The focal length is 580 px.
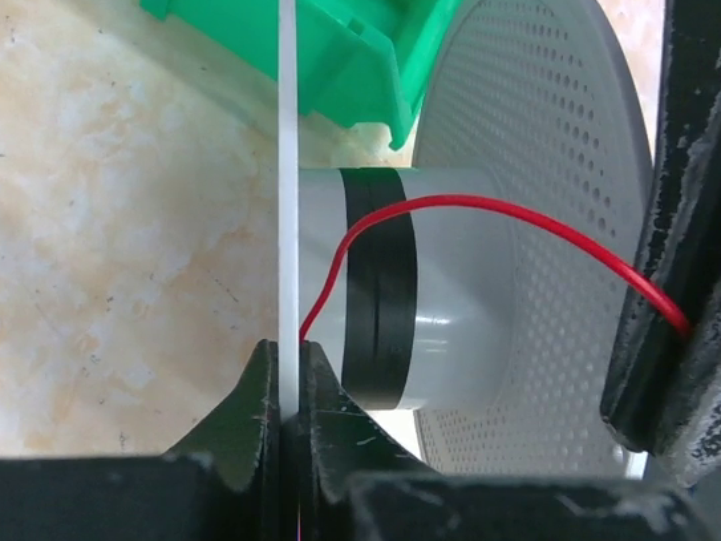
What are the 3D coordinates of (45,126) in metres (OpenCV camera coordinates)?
(-0.151, -0.069, 0.259)

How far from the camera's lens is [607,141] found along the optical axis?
123mm

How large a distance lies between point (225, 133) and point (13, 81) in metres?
0.104

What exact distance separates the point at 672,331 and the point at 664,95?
3.4cm

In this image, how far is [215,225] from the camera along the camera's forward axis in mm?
286

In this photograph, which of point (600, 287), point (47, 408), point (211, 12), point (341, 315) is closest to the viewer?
point (600, 287)

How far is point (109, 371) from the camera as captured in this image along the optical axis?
9.87 inches

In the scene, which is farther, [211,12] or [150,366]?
[211,12]

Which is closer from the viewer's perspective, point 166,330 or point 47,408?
point 47,408

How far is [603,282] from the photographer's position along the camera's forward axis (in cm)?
12.6

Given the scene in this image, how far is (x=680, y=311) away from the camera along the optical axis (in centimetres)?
8.8

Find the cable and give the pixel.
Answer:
[490, 206]

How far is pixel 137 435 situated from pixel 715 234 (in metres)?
0.238

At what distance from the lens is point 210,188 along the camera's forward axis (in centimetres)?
28.9

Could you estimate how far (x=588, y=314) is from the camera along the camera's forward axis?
130 millimetres

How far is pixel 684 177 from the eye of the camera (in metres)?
0.086

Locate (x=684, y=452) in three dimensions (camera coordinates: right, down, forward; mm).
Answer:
(47, 27, 88)

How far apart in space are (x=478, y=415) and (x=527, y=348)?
3.5 cm
